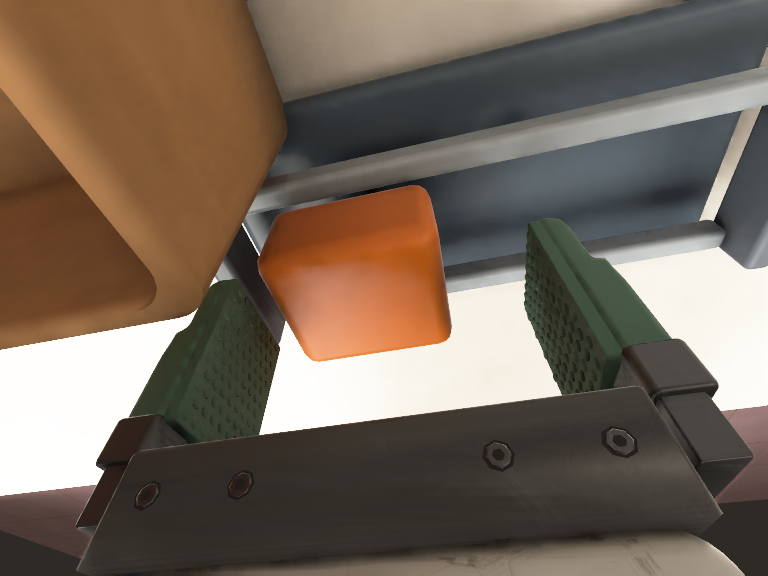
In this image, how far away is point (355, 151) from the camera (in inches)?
6.14

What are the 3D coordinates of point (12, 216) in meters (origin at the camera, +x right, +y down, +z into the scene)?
(-0.137, -0.026, 0.137)

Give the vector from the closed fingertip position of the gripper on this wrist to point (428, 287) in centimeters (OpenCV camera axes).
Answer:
(1.4, -0.2, -0.9)

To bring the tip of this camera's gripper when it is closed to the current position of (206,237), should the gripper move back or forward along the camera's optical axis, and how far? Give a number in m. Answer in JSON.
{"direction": "back", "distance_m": 0.052}

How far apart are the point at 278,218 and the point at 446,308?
0.069 meters

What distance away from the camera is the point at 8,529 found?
259.5 cm

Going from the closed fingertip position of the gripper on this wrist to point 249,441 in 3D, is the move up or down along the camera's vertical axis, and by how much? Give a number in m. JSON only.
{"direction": "down", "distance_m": 0.027}

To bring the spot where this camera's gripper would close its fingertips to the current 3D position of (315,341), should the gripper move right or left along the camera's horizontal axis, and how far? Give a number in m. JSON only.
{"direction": "left", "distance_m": 0.027}

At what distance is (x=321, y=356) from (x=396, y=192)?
6.8cm

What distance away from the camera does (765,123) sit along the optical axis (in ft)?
0.431

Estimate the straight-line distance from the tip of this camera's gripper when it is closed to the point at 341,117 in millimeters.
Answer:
73

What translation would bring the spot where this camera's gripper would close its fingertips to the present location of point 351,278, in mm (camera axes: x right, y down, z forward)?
(-12, -5, -12)

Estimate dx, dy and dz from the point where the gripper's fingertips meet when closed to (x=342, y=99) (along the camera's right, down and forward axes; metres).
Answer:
(-0.017, -0.074, 0.012)

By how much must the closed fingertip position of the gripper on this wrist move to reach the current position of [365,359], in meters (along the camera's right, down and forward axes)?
(-0.014, 0.049, 0.132)

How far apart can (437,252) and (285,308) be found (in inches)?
2.18

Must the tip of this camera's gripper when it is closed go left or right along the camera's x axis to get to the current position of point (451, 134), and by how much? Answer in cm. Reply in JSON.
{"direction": "right", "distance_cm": 2.6}

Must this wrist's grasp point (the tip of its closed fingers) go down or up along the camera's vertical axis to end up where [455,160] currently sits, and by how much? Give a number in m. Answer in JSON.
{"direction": "up", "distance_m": 0.047}

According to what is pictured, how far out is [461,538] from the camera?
51 mm

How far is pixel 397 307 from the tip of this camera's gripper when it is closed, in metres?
0.007

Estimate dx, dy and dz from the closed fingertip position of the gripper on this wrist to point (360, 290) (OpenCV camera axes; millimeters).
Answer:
(-9, -1, -8)
